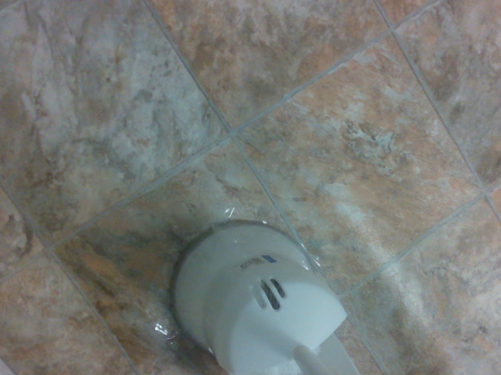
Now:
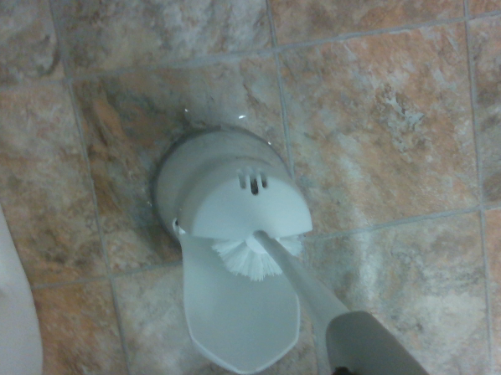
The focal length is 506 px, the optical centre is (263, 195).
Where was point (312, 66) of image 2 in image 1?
[273, 134]
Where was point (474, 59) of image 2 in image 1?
[415, 62]
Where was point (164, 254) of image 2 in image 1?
[214, 374]
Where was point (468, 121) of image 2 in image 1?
[436, 120]
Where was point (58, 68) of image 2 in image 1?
[34, 242]
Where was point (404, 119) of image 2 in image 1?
[377, 144]
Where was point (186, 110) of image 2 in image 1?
[174, 226]
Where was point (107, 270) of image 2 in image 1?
out of view
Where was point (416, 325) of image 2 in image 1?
[479, 328]
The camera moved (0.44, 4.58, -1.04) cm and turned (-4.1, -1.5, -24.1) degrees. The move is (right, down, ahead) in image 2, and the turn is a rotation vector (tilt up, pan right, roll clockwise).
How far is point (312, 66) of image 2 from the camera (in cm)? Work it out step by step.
Match in image 1: (273, 134)
Lens distortion: small
Corrected for the turn = (273, 134) rotated by (4.1, 1.5, 24.1) degrees = (318, 110)
Shift in y = 110 - 66 = 44 px
Pixels from centre = 110 - 195 = -85 px
Depth = (focal length * move down - pixels from centre * move ahead) / shift = (506 * 4.58 - (-85) * (-1.04)) / 44 = (2317.48 - 88.4) / 44 = 2229.08 / 44 = 50.7 cm
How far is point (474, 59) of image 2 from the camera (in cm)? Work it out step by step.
Match in image 1: (415, 62)
Lens distortion: small
Corrected for the turn = (415, 62) rotated by (4.1, 1.5, 24.1) degrees = (482, 101)
Shift in y = 101 - 59 = 42 px
Pixels from centre = 101 - 195 = -94 px
Depth = (focal length * move down - pixels from centre * move ahead) / shift = (506 * 4.58 - (-94) * (-1.04)) / 42 = (2317.48 - 97.76) / 42 = 2219.72 / 42 = 52.9 cm
